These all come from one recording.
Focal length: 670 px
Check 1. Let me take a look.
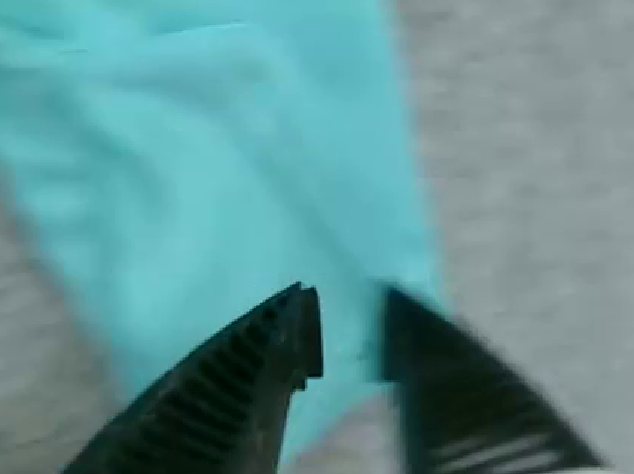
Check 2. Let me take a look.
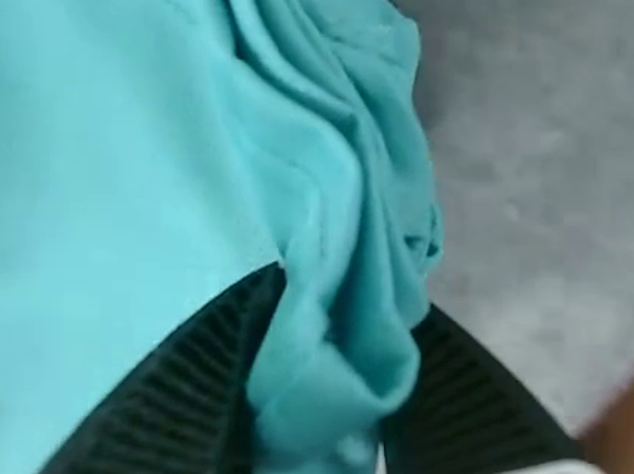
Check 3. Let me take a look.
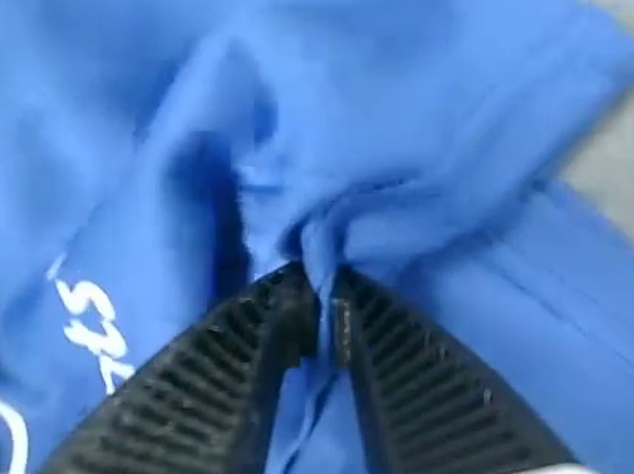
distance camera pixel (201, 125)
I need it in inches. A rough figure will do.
5
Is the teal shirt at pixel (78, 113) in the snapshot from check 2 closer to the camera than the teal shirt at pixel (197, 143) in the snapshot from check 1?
yes
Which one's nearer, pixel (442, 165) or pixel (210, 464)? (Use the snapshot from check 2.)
pixel (210, 464)
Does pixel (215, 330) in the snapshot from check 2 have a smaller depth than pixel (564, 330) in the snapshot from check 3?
yes
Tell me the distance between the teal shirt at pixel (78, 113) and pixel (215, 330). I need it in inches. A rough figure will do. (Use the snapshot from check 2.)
2
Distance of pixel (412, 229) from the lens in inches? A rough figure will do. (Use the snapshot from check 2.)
4
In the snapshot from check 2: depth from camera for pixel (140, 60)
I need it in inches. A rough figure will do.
5
